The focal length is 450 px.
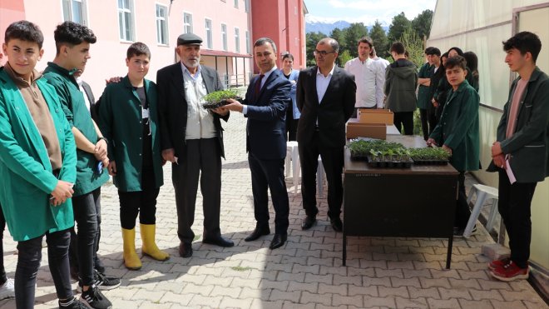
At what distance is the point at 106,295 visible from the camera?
12.1ft

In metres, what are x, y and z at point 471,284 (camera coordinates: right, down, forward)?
(1.64, 1.08, 3.77)

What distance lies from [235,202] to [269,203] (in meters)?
0.48

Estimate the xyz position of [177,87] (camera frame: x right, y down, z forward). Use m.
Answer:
(-0.89, -0.61, 4.18)

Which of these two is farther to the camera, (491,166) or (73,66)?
(491,166)

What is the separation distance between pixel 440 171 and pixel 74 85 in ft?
9.74

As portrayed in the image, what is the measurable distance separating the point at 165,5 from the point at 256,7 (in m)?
17.8

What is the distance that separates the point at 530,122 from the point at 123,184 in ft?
10.8

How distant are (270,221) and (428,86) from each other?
4.49m

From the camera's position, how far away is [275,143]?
4.51 meters

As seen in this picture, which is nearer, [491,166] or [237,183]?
[491,166]

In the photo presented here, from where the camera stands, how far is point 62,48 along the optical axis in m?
3.28

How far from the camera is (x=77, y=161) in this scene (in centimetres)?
330

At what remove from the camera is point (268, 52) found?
4.36m

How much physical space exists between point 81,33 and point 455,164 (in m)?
3.61

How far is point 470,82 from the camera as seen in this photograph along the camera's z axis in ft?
18.8

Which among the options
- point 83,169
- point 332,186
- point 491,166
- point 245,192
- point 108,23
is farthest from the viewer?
point 108,23

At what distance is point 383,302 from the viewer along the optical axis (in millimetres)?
3498

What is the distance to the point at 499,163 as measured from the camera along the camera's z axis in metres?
3.71

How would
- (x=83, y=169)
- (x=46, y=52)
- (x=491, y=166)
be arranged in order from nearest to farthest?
1. (x=83, y=169)
2. (x=491, y=166)
3. (x=46, y=52)

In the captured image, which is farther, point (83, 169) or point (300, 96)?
point (300, 96)

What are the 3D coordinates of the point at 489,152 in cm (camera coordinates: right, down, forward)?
(303, -2, 637)

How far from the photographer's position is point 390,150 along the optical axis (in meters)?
4.02
